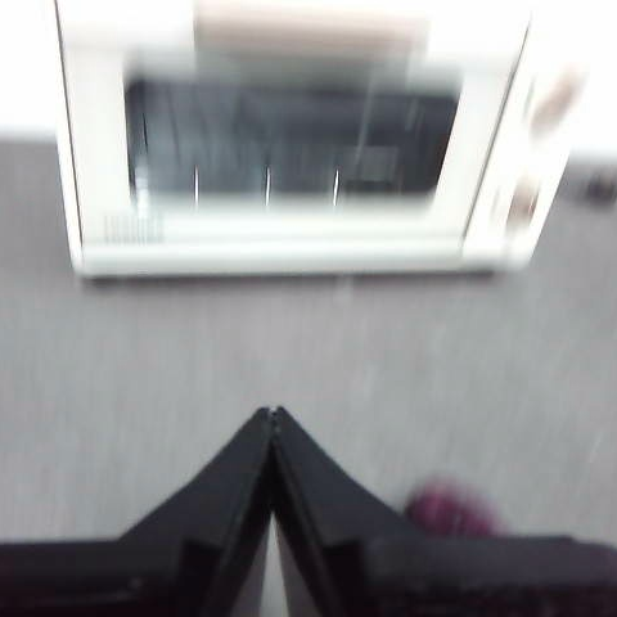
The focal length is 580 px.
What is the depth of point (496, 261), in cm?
47.2
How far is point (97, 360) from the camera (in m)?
0.390
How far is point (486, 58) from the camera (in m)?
0.379
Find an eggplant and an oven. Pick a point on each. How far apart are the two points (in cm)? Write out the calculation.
Eggplant: at (455, 510), depth ≈ 30.1 cm
Oven: at (293, 142), depth ≈ 39.5 cm
Difference across the image ≈ 23.1 cm
Depth difference = 39.5 - 30.1 = 9.4 cm
Straight-line distance = sqrt(difference across the image^2 + depth difference^2) = sqrt(23.1^2 + 9.4^2) = 24.9 cm
